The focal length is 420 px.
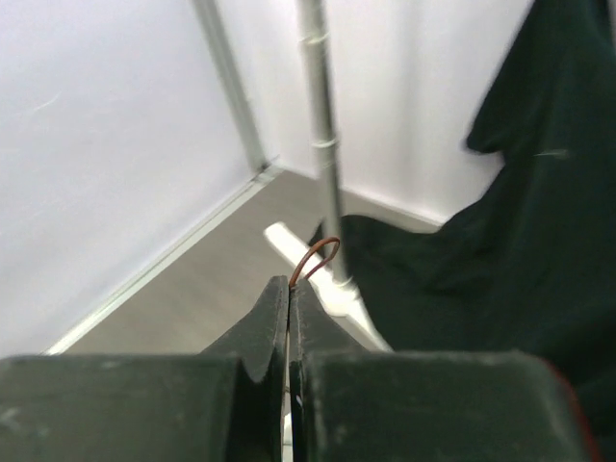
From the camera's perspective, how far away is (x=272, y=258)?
683mm

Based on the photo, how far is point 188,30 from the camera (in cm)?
70.1

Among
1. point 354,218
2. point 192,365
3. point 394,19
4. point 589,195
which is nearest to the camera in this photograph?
point 192,365

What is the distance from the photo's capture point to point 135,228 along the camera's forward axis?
75.5 centimetres

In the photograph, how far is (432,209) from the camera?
67.0 centimetres

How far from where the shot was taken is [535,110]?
1.091ft

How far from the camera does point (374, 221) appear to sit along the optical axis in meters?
0.652

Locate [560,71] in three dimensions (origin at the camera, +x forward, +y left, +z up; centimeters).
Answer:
(26.6, -15.9, 10.1)

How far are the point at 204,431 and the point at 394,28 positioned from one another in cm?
57.5

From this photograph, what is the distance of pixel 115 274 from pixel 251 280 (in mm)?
286

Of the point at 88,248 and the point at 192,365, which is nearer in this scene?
the point at 192,365

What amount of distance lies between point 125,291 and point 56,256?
0.123 m

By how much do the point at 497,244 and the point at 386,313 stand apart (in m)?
0.159

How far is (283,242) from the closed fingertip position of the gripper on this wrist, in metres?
0.531

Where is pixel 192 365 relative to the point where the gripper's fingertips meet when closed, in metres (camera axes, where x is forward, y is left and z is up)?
(-0.115, 0.002, 0.009)

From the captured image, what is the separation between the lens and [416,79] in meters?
0.549

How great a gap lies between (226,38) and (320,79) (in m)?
0.446

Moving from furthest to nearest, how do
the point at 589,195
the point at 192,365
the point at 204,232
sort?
the point at 204,232 → the point at 589,195 → the point at 192,365

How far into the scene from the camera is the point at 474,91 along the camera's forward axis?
0.507 metres

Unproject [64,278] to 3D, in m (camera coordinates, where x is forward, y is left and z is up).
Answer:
(0.687, 0.413, -0.081)

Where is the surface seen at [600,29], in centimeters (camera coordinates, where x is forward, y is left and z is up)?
(22.1, -15.2, 10.5)

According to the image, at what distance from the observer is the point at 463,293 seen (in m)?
0.476

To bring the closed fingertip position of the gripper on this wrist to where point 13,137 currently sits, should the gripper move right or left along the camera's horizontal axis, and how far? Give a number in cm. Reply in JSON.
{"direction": "left", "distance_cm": 40.3}

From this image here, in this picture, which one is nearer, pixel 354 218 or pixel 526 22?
pixel 526 22

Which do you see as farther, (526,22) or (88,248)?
(88,248)

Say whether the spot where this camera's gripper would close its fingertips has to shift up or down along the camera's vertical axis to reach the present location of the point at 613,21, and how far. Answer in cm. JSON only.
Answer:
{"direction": "up", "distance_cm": 13.1}

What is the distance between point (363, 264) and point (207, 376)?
54.4cm
